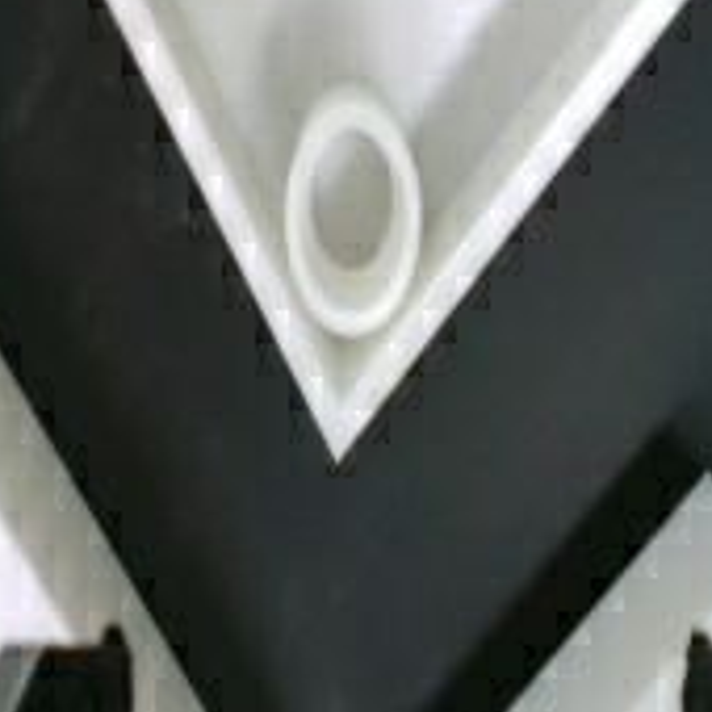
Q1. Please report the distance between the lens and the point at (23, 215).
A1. 18.5 centimetres

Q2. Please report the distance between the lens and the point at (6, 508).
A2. 17.0 centimetres

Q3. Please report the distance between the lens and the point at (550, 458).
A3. 20.2 centimetres

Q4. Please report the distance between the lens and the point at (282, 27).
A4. 17.7 centimetres

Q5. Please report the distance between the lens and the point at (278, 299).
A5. 16.1 centimetres

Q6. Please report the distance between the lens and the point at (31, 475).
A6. 18.1 centimetres

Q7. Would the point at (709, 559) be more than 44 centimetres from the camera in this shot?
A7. Nope

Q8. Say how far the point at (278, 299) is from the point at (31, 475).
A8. 7.6 centimetres

